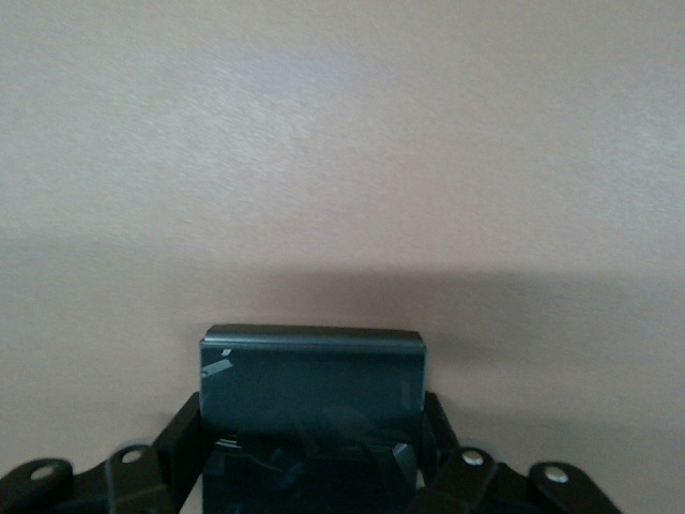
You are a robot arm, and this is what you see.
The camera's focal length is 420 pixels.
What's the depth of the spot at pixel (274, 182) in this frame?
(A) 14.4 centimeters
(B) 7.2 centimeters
A
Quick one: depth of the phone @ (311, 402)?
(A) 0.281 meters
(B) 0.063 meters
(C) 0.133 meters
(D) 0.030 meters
C
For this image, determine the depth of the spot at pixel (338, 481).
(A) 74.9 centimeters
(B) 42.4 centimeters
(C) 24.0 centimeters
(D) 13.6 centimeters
D
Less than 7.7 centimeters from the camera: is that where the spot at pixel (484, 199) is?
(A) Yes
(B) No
B
